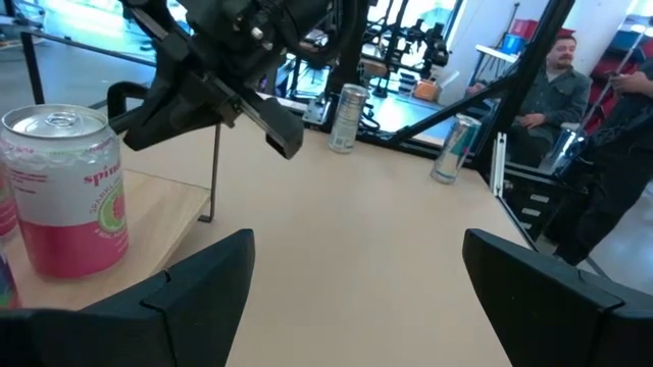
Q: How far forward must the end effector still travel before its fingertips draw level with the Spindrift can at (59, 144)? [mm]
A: Looks like 103 millimetres.
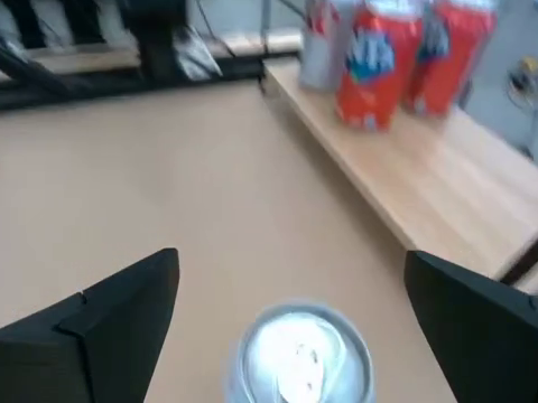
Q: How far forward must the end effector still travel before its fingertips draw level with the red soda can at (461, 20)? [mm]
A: Looks like 298 millimetres.
